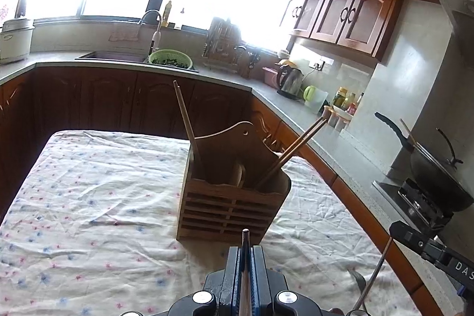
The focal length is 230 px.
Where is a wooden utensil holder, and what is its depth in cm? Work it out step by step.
Pixel: (215, 211)
Endpoints: (184, 178), (290, 189)
Span in the image = √((290 − 184)² + (189 − 178)²) = 107 px
Physical span ≈ 14.8 cm
Distance = focal length × physical span / span in the image = 230 × 14.8 / 107 = 31.8 cm
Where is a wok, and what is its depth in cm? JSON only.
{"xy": [429, 172], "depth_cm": 56.9}
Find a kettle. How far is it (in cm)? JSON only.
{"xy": [290, 76], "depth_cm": 146.2}
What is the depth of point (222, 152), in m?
0.343
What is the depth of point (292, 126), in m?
0.982
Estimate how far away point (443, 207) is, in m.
0.560
